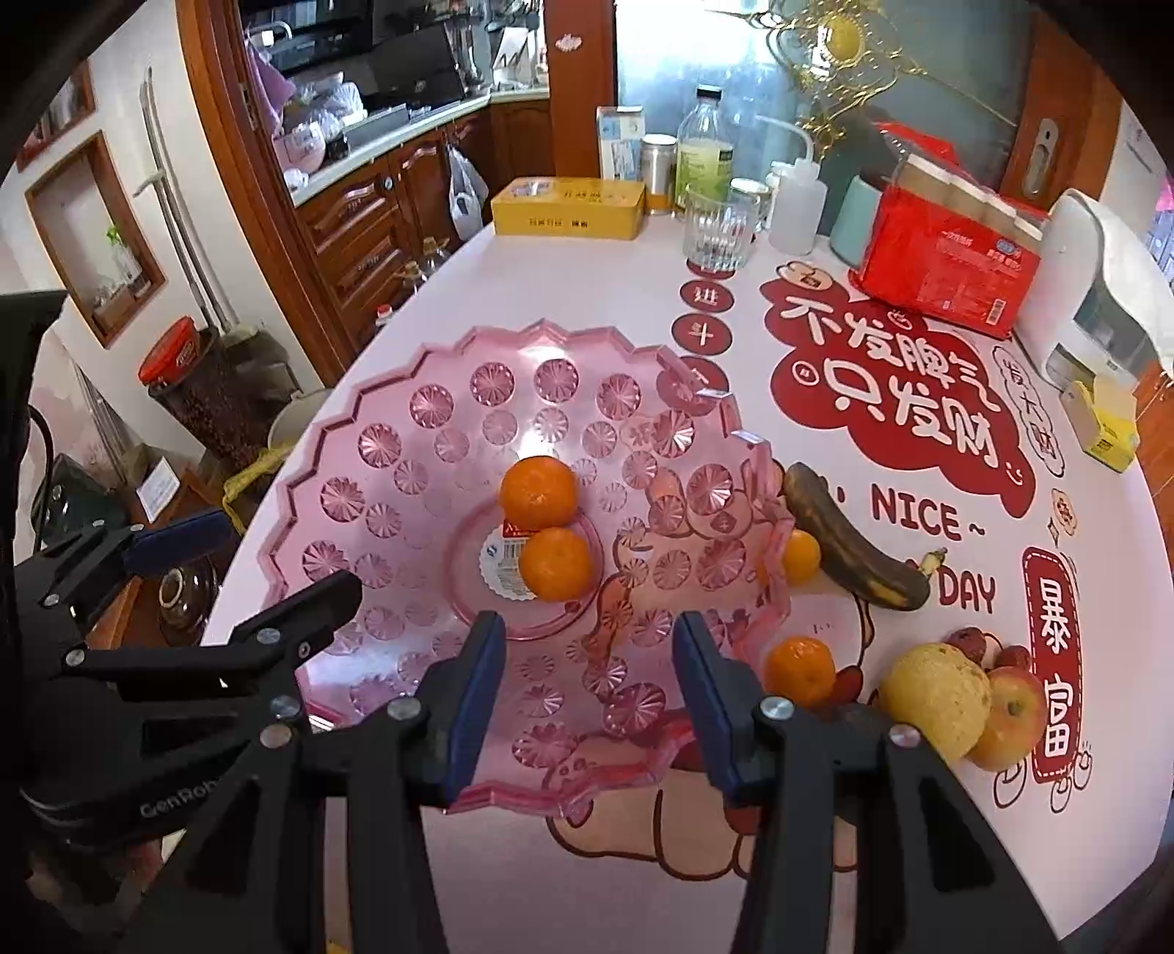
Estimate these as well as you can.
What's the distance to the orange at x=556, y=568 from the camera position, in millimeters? 229 millimeters
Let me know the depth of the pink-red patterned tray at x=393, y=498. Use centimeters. 26.4 centimeters
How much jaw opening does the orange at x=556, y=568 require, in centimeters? 3.8 centimeters
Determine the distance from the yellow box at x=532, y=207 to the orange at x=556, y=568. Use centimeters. 45.5 centimeters
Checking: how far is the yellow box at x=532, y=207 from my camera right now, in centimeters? 45.3 centimeters
